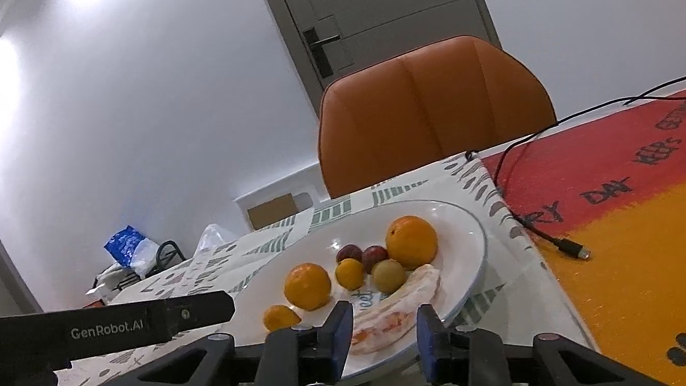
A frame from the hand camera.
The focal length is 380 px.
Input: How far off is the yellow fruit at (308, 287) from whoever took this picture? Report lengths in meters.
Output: 0.29
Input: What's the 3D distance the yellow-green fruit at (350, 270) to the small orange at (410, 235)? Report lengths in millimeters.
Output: 56
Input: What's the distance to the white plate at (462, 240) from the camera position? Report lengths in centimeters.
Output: 27
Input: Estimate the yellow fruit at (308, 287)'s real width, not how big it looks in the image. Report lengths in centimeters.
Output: 4
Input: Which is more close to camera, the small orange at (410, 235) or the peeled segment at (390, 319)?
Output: peeled segment
